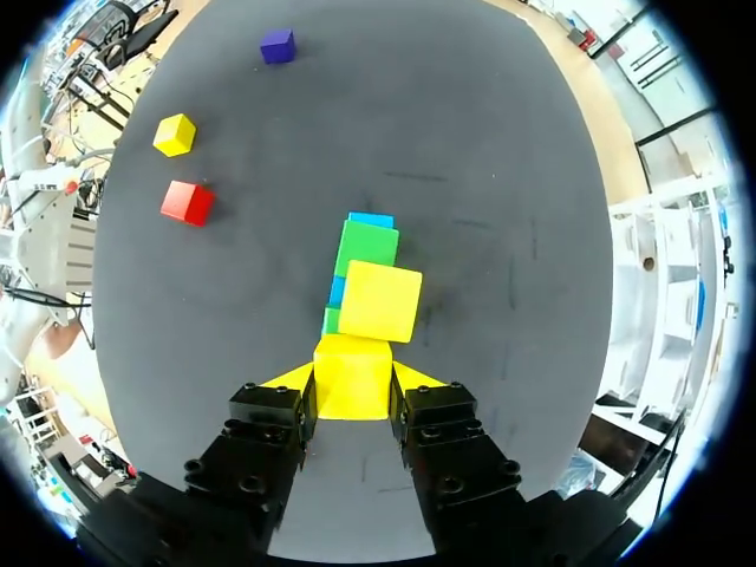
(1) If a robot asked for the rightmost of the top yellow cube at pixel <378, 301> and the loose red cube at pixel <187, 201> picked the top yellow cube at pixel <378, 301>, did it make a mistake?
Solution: No.
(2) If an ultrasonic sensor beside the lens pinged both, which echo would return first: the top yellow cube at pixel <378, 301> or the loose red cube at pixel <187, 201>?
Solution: The top yellow cube.
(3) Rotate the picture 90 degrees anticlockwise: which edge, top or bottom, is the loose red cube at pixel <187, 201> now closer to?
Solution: Bottom.
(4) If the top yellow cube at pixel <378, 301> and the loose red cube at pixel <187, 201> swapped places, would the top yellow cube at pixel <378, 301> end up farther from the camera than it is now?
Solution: Yes.
